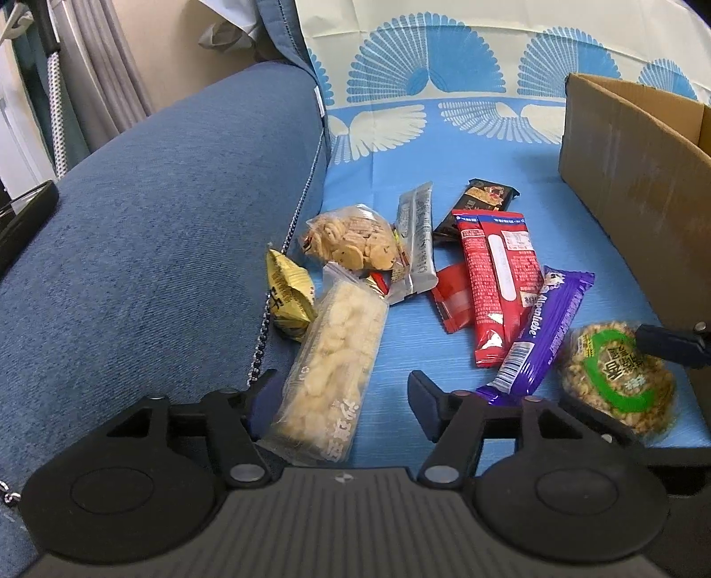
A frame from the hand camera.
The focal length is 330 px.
Query: Out of the patterned backrest at (445, 58) and the blue sofa armrest at (147, 249), which is closer in?
Result: The blue sofa armrest
Query: Quick check: how far is the yellow packet at (287, 294) from the silver bar at (416, 236)?
Result: 0.151 meters
Query: Estimate the camera's range to the spot at pixel (178, 67).
Result: 0.607 meters
Query: Guess how far the silver bar at (416, 236) is from the lens.
Result: 0.266 meters
Query: how far behind the yellow packet at (287, 294), depth-wise, is the spot at pixel (464, 376)?
Result: 0.037 meters
Query: What's the distance to the cookie bag at (351, 238) from the camera position?
Result: 0.251 meters
